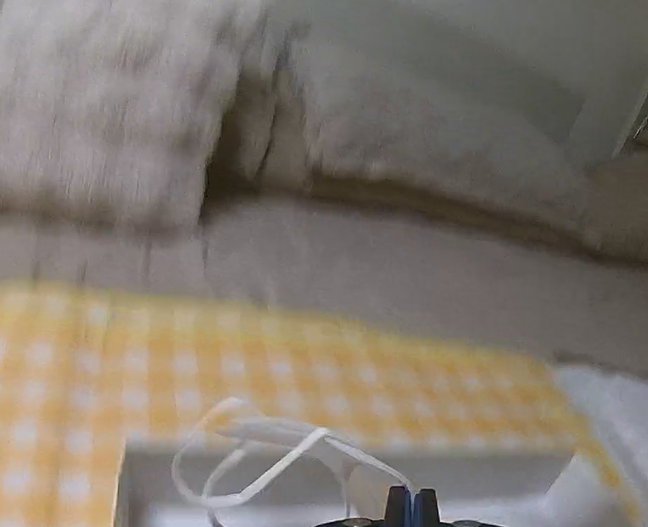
<question>Could you figure out which of the point at (552,472) and the point at (28,199) is farther away? Reply in plain English.</question>
<answer>Depth comparison of the point at (552,472) and the point at (28,199): the farther is the point at (28,199).</answer>
<question>What's the camera's distance to the point at (450,347)? Give it in centimeters. Reply in plain English.</question>
<answer>The camera depth at the point at (450,347) is 53.4 cm.</answer>
<question>How much greater is the camera distance to the point at (465,150) than to the point at (219,513)? Give it in centimeters. Reply in plain English.</question>
<answer>The point at (465,150) is farther from the camera than the point at (219,513) by 63.8 cm.</answer>
<question>Tell me which of the point at (283,373) and the point at (464,293) sits nearer to the lens. Reply in plain English.</question>
<answer>In the depth comparison of the point at (283,373) and the point at (464,293), the closer one is the point at (283,373).</answer>
<question>what is distance between the point at (219,513) and the point at (28,199)
Give it in centimeters. Reply in plain English.</question>
<answer>Measured in 3D, the distance from the point at (219,513) to the point at (28,199) is 43.4 cm.</answer>
